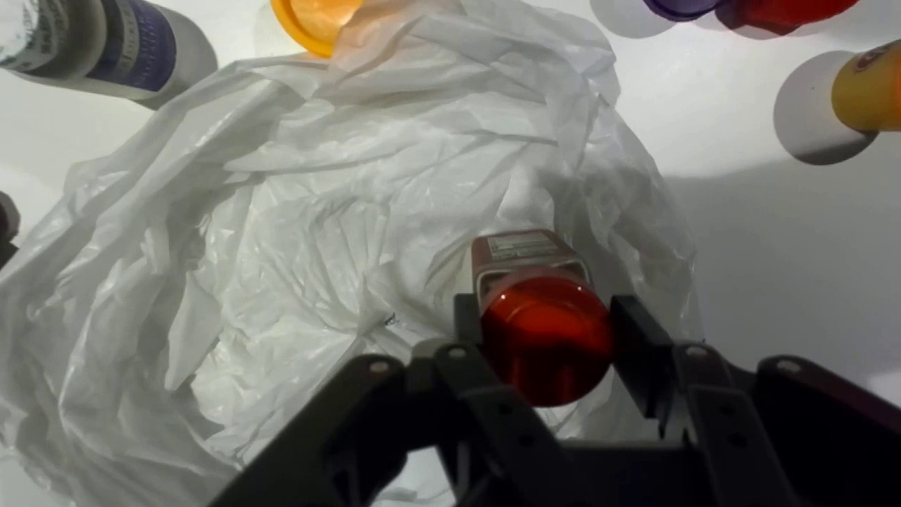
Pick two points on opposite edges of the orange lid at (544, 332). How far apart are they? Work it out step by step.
True size ≈ 4.4 cm
Opposite edges: (503, 278), (589, 390)
Apparent size = √((589 − 503)² + (390 − 278)²) = 141 px
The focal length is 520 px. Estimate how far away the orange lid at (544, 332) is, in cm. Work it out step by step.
Depth = focal length × true size ÷ apparent size = 520 × 4.4 ÷ 141 = 16.2 cm
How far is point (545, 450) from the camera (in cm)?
8.5
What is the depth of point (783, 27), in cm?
24.1
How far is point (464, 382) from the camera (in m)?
0.112
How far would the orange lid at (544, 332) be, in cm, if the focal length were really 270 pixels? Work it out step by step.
Depth = focal length × true size ÷ apparent size = 270 × 4.4 ÷ 141 = 8.4 cm
